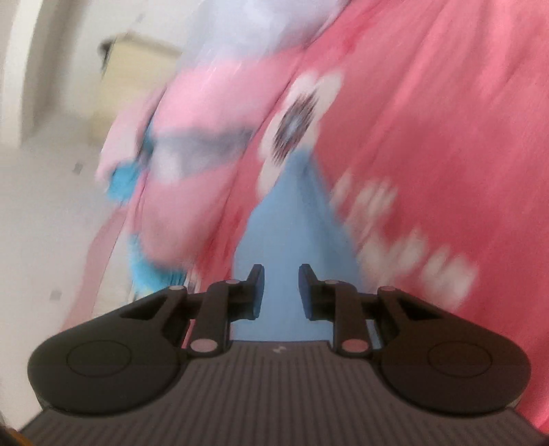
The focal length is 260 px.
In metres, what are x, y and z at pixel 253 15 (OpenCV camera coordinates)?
(-0.044, -0.337, 0.345)

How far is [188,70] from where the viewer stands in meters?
0.430

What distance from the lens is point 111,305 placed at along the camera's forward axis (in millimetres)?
1118

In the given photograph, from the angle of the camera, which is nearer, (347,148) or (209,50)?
(347,148)

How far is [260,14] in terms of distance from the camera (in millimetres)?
344

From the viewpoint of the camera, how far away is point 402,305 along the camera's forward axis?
74 millimetres

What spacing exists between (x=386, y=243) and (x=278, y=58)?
424 millimetres

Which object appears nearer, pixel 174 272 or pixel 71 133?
pixel 174 272

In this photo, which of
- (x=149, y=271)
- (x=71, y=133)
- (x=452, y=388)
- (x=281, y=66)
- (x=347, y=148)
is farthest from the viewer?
(x=71, y=133)

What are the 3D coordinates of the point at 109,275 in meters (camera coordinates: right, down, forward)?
(-1.000, 0.378, 1.246)

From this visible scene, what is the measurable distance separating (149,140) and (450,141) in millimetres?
597

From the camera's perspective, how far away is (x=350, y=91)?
0.269m

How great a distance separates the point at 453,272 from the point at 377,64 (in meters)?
0.233

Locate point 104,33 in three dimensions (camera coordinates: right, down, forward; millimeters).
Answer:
(-1744, -1777, 1625)

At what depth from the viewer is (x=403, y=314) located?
2.64 inches

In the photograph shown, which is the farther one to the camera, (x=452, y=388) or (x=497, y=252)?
(x=497, y=252)

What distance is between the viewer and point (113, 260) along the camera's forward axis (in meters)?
1.328

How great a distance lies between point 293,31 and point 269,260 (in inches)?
15.87

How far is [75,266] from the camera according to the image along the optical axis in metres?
1.190

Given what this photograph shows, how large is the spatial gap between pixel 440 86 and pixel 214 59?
387mm

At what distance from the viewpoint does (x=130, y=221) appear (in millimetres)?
658

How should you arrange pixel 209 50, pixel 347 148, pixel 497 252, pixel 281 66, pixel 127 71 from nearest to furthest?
pixel 497 252
pixel 347 148
pixel 209 50
pixel 281 66
pixel 127 71

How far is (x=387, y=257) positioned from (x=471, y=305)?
68mm
